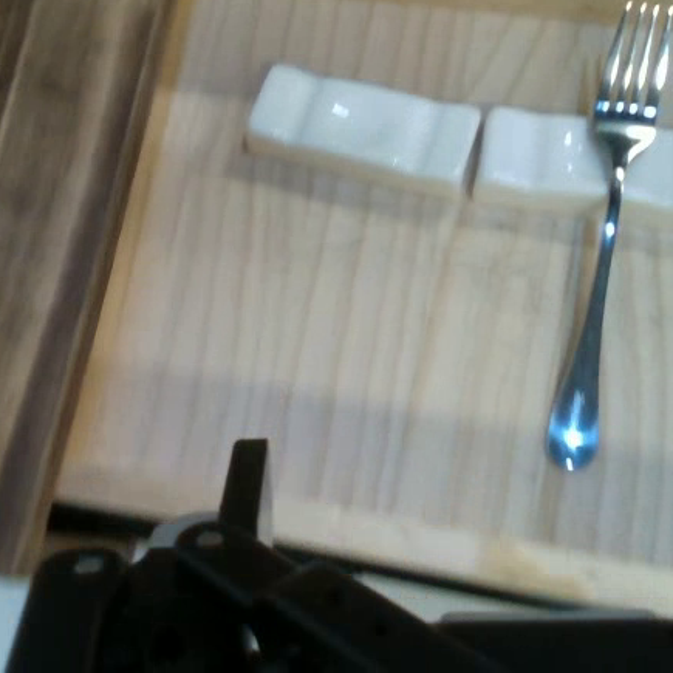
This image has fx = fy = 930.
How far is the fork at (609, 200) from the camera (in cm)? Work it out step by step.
Actual span ≈ 21.1 cm
Endpoints: (561, 467), (646, 4)
Span in the image = √((646 − 561)² + (467 − 4)²) = 471 px
Depth = focal length × actual span / span in the image = 930 × 21.1 / 471 = 41.7 cm
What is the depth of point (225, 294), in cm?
44.2
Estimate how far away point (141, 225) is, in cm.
45.6
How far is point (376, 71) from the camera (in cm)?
46.4
